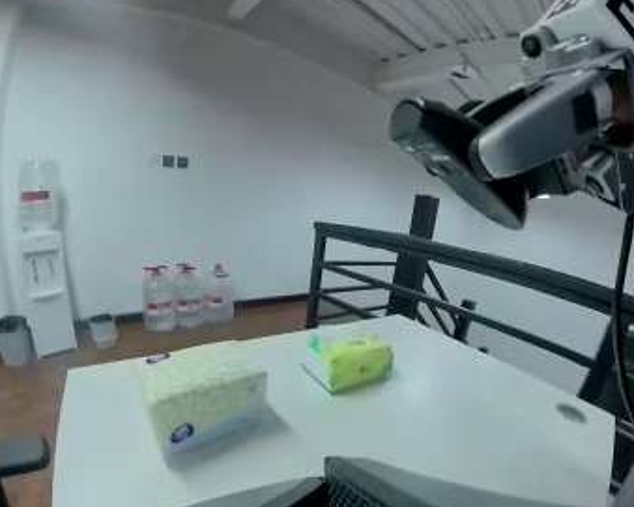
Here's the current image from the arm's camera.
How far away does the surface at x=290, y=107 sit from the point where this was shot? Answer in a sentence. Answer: By my estimate, the surface at x=290, y=107 is 2.74 m from the camera.
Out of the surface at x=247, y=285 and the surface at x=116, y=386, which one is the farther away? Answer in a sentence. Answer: Between the surface at x=116, y=386 and the surface at x=247, y=285, the one that lies farther from the camera is the surface at x=247, y=285.
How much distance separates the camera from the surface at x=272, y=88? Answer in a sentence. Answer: The surface at x=272, y=88 appears at a camera distance of 2.61 m.
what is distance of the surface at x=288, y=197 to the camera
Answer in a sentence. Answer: From where the picture was taken, the surface at x=288, y=197 is about 2.84 m away.
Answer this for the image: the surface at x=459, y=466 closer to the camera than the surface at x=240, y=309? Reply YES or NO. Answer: YES
